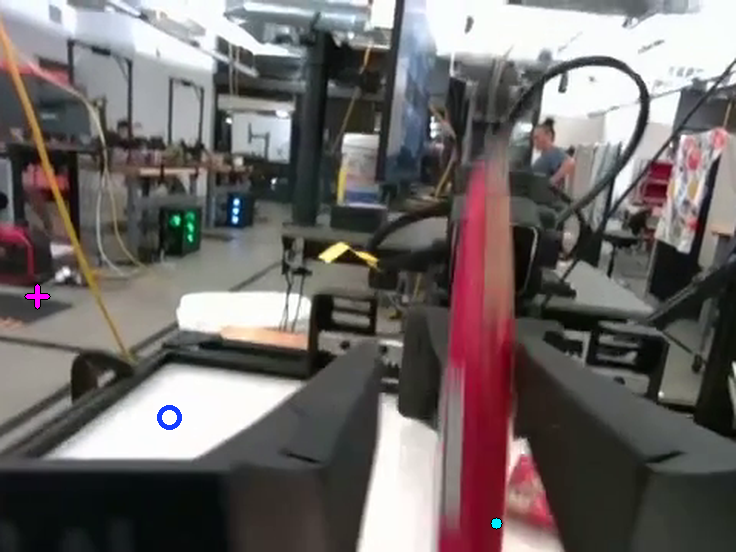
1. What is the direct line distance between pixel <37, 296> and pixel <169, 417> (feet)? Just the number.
11.9
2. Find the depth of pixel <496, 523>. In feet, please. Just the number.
0.3
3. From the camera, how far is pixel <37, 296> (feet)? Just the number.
11.7
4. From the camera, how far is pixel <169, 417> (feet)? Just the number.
1.8
